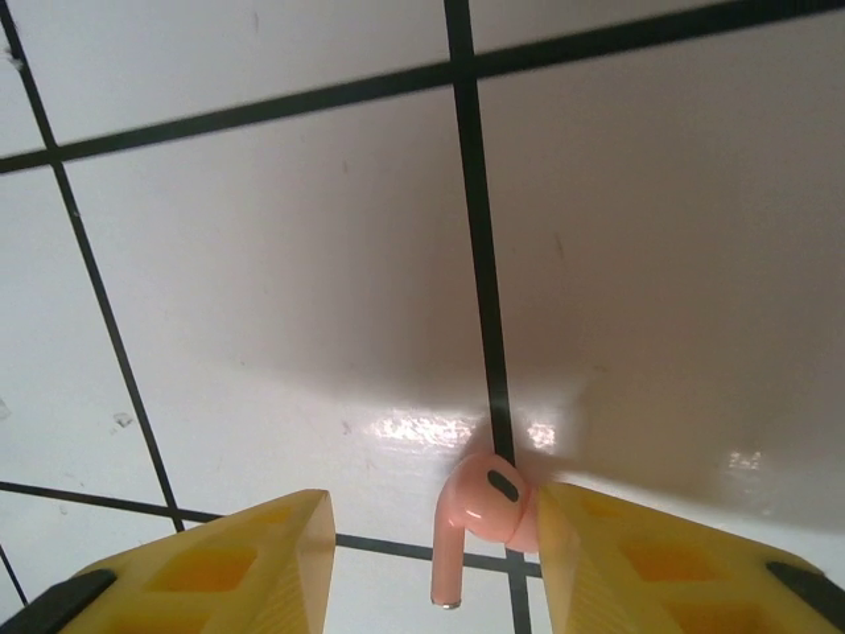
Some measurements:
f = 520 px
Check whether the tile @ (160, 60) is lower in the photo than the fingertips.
No.

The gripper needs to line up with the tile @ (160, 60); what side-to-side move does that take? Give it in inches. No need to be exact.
2 in to the left.

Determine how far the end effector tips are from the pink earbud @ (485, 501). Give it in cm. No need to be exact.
1 cm.

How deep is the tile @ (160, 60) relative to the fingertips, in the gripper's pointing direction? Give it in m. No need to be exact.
0.05 m.

